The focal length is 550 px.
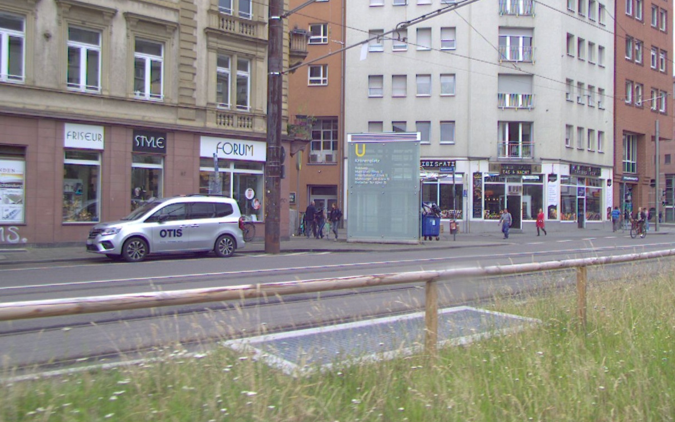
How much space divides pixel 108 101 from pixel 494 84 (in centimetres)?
2502

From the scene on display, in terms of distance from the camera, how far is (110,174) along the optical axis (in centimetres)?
1849

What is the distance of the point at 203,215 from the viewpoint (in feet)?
52.0

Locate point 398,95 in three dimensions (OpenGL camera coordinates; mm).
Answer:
(3978, 7311, -35928)

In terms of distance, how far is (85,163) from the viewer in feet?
73.1

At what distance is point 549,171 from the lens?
117ft

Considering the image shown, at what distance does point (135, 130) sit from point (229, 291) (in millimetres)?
12430

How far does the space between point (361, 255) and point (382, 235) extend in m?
7.07

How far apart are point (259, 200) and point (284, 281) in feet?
42.7

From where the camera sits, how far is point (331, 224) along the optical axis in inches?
947

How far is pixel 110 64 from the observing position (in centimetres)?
1851

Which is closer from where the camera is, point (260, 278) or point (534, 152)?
point (260, 278)

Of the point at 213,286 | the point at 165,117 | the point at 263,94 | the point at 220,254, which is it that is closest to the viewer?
the point at 213,286

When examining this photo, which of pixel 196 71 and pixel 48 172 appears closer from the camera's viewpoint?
pixel 48 172

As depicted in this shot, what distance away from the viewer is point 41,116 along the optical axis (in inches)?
675

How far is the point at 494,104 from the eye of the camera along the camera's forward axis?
35348 millimetres

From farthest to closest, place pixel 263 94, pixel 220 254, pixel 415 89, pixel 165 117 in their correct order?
1. pixel 415 89
2. pixel 263 94
3. pixel 165 117
4. pixel 220 254

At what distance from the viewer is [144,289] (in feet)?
29.0

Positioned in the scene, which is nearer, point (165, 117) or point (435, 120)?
point (165, 117)

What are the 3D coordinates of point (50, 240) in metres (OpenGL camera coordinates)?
(-9.25, -0.91, -17.33)

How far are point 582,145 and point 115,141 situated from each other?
3163 centimetres

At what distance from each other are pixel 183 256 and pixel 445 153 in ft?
78.7

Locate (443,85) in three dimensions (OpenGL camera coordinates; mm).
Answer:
(6980, 7977, -36137)
